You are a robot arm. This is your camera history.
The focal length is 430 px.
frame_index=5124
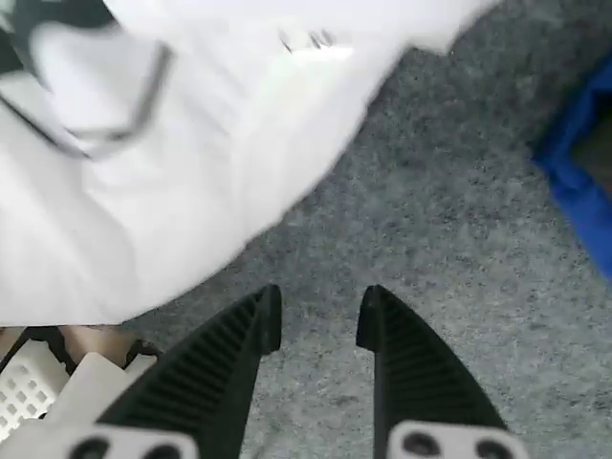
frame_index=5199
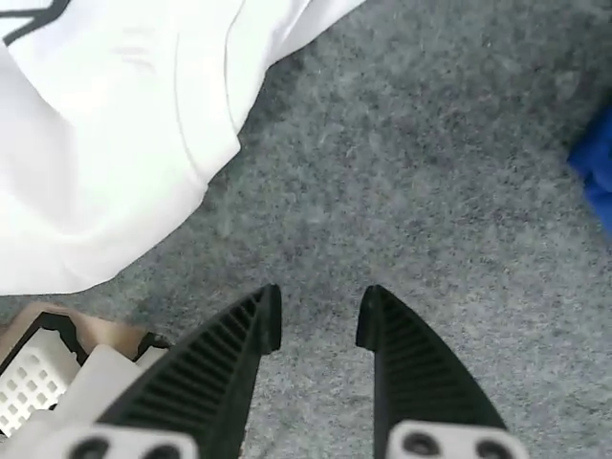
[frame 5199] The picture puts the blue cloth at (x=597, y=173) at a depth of sixteen centimetres.
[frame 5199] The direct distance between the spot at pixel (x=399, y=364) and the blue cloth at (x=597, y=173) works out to twelve centimetres.
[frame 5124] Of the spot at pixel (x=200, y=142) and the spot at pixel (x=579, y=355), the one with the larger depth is the spot at pixel (x=579, y=355).
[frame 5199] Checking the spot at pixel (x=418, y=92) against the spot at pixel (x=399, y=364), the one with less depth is the spot at pixel (x=399, y=364).
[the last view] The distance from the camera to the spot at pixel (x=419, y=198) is nineteen centimetres.
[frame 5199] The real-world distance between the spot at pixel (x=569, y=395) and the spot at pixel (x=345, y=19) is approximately twenty-three centimetres.
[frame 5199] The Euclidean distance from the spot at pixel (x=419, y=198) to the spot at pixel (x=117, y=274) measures fourteen centimetres.
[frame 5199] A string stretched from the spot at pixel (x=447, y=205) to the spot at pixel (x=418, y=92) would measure five centimetres.
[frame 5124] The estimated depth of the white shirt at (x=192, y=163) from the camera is nineteen centimetres.
